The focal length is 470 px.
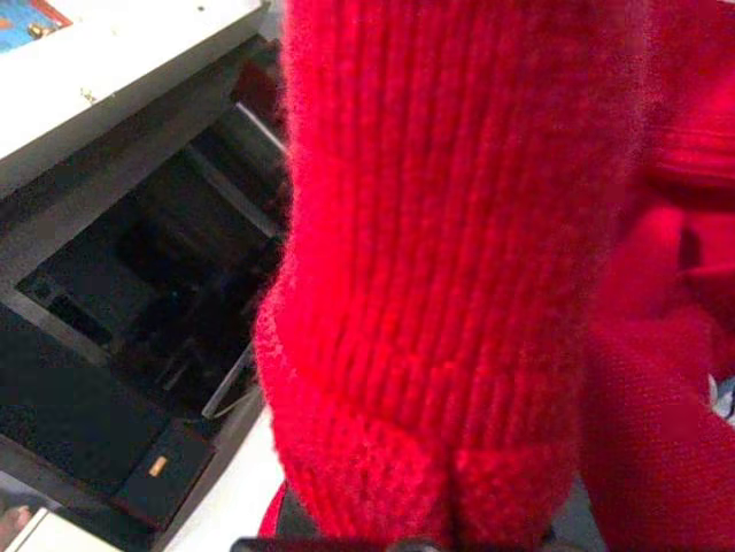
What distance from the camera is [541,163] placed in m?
0.078

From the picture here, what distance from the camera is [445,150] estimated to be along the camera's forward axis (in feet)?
0.251

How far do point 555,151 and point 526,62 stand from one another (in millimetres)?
15

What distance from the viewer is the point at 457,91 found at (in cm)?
7.4

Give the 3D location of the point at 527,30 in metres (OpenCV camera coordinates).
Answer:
(0.024, -0.038, 0.072)

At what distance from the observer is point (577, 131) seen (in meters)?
0.078

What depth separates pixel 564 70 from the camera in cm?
7.5

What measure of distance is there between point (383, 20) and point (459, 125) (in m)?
0.021

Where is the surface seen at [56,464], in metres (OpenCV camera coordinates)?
(-0.682, 0.404, 1.010)

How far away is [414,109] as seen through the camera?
0.076m

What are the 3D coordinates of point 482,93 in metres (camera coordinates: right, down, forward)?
(0.018, -0.029, 0.074)

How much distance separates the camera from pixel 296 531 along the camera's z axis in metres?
0.085

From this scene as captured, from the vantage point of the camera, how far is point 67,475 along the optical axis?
3.329ft

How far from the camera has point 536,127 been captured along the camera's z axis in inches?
3.01

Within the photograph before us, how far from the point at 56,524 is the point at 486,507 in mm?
1186
